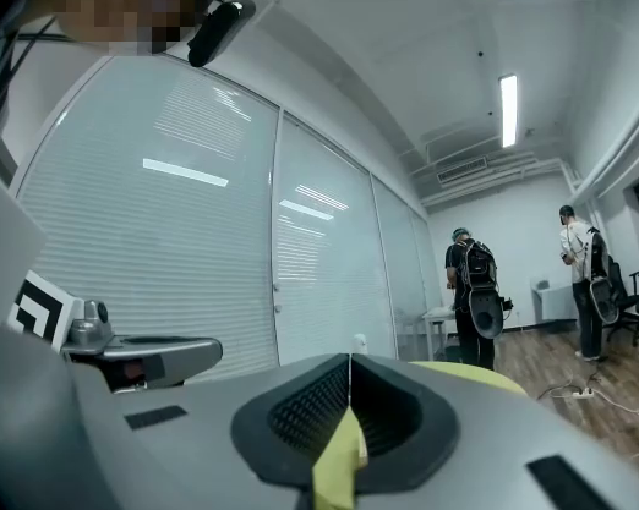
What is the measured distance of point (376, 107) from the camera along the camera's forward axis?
1.971m

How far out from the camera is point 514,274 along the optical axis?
73.57 inches

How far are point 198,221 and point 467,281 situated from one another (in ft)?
6.027

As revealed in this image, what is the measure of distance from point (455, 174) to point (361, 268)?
266.9 centimetres

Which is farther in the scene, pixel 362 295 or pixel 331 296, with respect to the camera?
pixel 362 295

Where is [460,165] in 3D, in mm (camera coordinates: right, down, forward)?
(2255, -1524, 2303)

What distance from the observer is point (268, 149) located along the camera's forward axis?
0.972 metres

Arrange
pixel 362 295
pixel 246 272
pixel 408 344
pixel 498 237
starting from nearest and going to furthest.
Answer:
pixel 246 272 → pixel 362 295 → pixel 408 344 → pixel 498 237

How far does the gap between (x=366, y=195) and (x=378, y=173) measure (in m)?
0.517

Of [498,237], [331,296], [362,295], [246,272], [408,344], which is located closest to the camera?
[246,272]

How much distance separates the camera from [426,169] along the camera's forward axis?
2755mm

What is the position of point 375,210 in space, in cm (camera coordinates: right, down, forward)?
(52.4, -42.9, 167.5)

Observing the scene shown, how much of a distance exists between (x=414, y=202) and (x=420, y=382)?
3.098 meters

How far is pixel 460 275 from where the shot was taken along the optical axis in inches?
51.41

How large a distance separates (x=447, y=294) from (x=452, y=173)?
2.108 meters

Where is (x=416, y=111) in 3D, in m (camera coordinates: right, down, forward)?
(1.207, -1.943, 1.870)

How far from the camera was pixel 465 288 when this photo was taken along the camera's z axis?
4.116ft

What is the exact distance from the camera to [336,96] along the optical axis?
5.694 ft

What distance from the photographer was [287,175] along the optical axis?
104.0 centimetres

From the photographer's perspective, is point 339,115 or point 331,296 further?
point 339,115

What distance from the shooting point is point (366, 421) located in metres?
0.077

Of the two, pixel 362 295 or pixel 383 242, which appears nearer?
pixel 362 295

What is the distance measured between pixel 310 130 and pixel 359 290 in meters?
1.272
